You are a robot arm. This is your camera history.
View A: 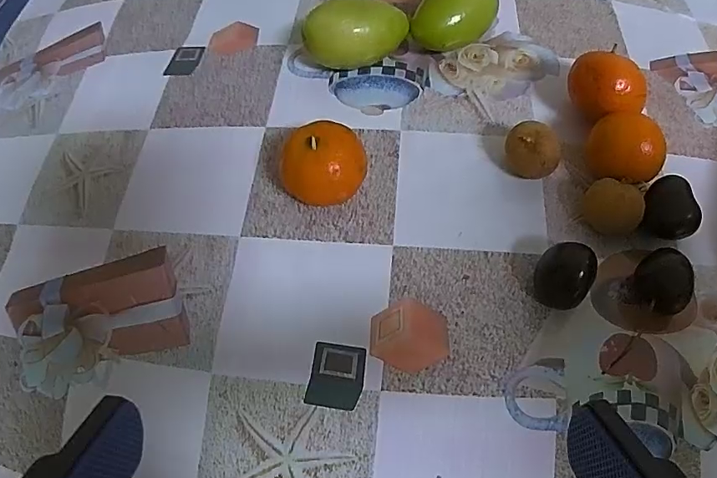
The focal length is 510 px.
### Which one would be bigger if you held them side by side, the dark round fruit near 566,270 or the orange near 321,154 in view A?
The orange

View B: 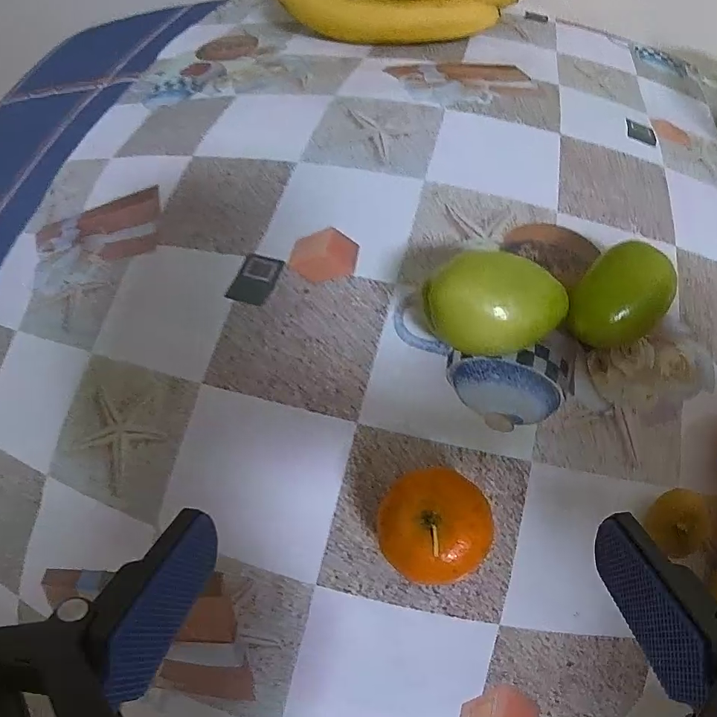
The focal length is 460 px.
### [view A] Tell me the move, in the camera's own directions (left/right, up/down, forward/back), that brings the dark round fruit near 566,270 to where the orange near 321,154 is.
Left by 9.2 cm, then up by 4.5 cm, then forward by 2.1 cm

